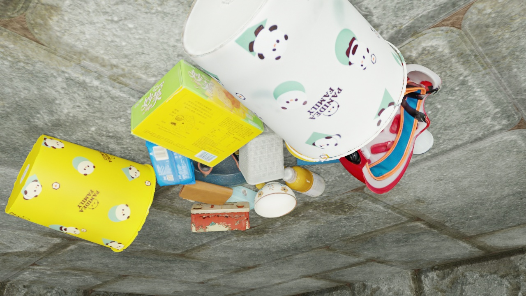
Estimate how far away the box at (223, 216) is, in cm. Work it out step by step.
Edge pixels: (190, 217), (249, 216)
Physical span ≈ 16.8 cm
Apparent span = √((249 − 190)² + (217 − 216)²) = 59 px
Focal length ≈ 380 px
Distance = focal length × physical span / apparent span = 380 × 16.8 / 59 = 108.2 cm
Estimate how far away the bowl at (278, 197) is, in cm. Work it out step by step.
Edge pixels: (254, 199), (296, 199)
Physical span ≈ 11.3 cm
Apparent span = 296 − 254 = 42 px
Distance = focal length × physical span / apparent span = 380 × 11.3 / 42 = 102.2 cm
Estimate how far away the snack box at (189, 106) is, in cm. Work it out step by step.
Edge pixels: (152, 86), (230, 155)
Physical span ≈ 20.2 cm
Apparent span = √((230 − 152)² + (155 − 86)²) = 104 px
Distance = focal length × physical span / apparent span = 380 × 20.2 / 104 = 73.8 cm
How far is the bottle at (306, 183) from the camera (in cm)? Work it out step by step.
Edge pixels: (284, 173), (324, 189)
Physical span ≈ 12.0 cm
Apparent span = √((324 − 284)² + (189 − 173)²) = 43 px
Distance = focal length × physical span / apparent span = 380 × 12.0 / 43 = 106.0 cm
